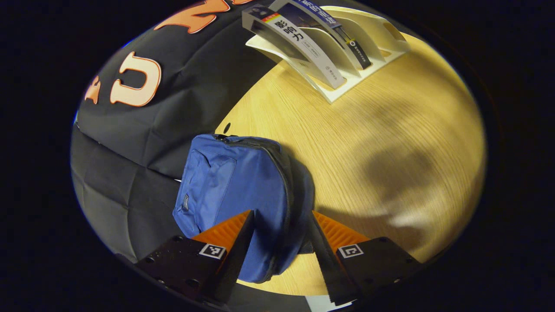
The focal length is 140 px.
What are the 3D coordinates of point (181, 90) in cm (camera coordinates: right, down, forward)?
(-41.1, -34.3, 41.7)

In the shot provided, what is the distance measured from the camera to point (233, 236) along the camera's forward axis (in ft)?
0.29

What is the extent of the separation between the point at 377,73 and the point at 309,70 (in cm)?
13.5

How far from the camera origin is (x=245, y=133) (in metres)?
0.41

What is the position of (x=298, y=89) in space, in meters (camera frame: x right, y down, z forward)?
(0.051, -0.202, 0.298)

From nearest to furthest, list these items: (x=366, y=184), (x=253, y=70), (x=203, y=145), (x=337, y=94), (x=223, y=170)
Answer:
(x=366, y=184)
(x=337, y=94)
(x=223, y=170)
(x=203, y=145)
(x=253, y=70)

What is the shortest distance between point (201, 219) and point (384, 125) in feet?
1.25

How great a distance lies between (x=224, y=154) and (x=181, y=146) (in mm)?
603

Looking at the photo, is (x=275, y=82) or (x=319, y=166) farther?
(x=275, y=82)

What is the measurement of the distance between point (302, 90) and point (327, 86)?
80mm

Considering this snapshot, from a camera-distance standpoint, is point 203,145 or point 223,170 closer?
point 223,170

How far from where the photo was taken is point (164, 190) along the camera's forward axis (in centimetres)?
59.9

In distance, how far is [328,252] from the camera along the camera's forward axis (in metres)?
0.07

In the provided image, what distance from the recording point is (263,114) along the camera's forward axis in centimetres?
37.4

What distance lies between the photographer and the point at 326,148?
200 mm

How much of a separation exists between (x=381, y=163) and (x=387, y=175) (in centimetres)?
1.8

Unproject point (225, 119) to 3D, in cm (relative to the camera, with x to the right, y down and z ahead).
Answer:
(-26.0, -23.6, 63.9)

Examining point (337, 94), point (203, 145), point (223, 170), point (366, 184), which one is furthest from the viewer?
point (203, 145)

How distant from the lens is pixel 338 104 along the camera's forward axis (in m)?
0.20

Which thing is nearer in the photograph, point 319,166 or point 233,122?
point 319,166

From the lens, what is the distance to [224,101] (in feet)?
1.91

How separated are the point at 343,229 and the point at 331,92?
23.8cm

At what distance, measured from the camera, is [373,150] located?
0.15 meters
